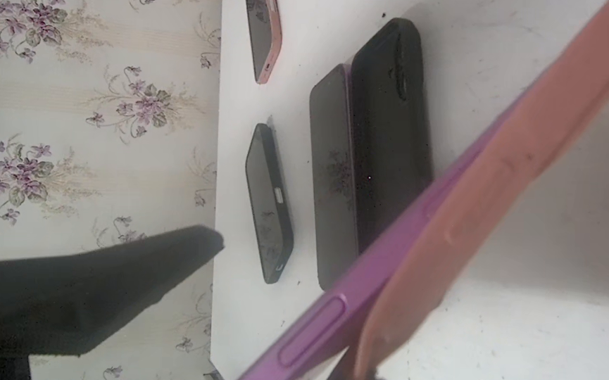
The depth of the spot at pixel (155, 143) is 81.8cm.
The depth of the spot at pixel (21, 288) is 15.2cm.
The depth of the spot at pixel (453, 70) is 22.5cm.
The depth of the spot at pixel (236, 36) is 68.4cm.
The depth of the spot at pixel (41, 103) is 76.1cm.
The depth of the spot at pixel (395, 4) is 27.7cm.
